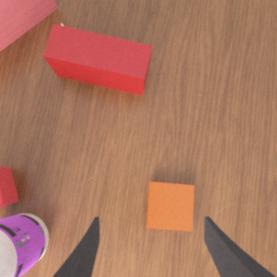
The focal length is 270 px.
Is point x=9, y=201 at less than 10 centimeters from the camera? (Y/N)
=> N
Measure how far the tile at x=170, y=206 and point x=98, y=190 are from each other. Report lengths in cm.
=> about 9.5 centimeters
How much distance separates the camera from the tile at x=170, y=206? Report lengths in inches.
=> about 13.3 inches
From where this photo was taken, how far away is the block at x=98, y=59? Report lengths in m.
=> about 0.312 meters
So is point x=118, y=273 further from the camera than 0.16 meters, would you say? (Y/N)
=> Y
